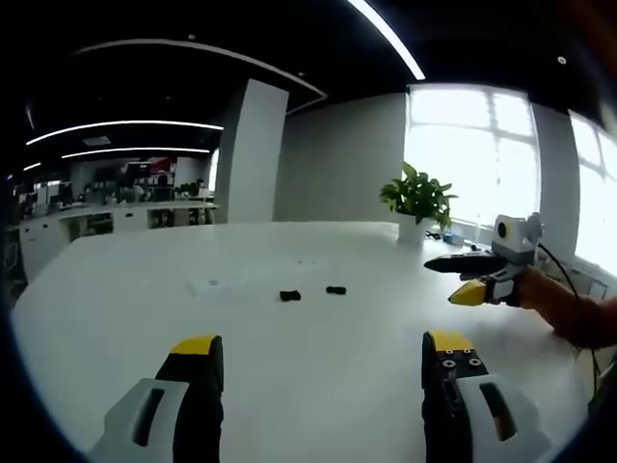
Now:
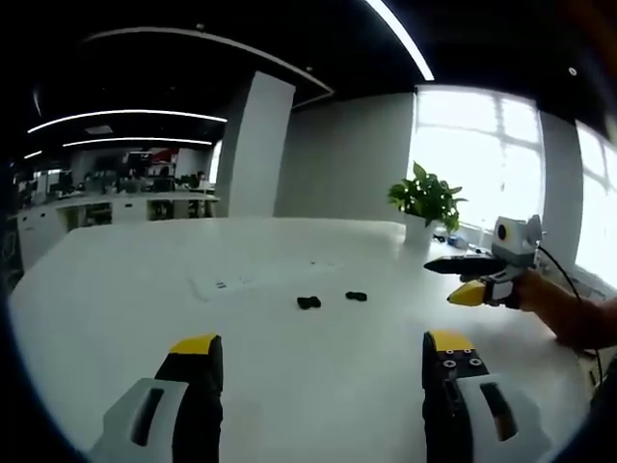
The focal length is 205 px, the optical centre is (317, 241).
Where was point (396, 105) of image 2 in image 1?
[389, 105]
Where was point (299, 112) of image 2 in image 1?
[293, 117]
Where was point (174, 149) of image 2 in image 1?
[173, 158]
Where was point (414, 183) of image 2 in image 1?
[404, 183]
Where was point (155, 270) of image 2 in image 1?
[157, 272]
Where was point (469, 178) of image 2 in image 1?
[464, 175]
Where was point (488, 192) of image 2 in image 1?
[483, 187]
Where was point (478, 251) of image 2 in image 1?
[474, 247]
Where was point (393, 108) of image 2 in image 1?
[386, 108]
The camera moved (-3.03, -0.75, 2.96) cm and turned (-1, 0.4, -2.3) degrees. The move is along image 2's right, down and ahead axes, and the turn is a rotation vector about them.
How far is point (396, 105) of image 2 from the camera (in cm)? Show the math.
Match in image 1: (389, 105)
Lens distortion: too large to triangulate
Depth ≈ 214.5 cm
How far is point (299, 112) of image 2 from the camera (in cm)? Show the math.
Match in image 1: (293, 117)
Lens distortion: too large to triangulate
Depth ≈ 314.4 cm
